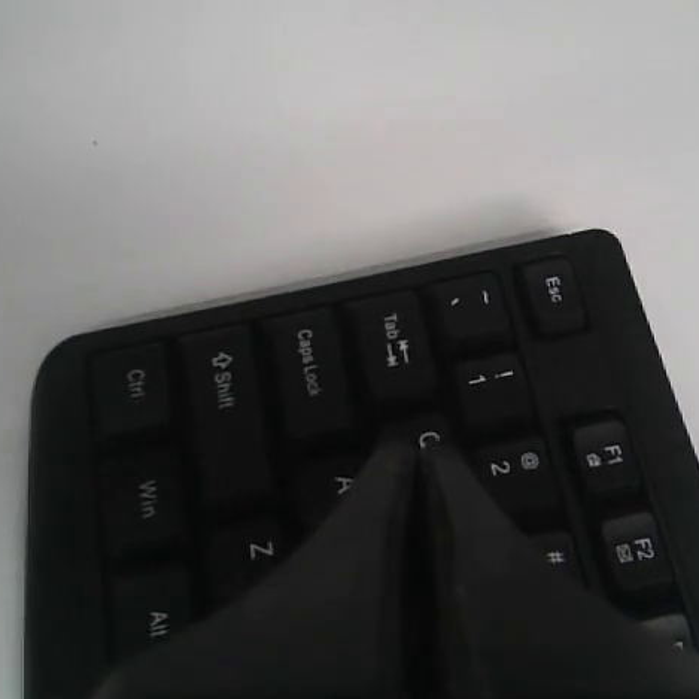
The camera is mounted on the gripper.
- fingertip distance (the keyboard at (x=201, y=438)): 2.2 in
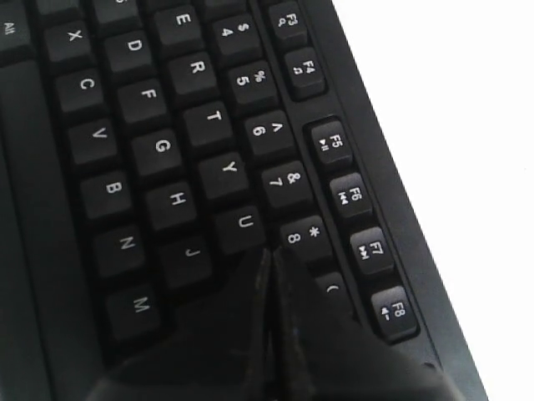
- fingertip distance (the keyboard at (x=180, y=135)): 2.4 in
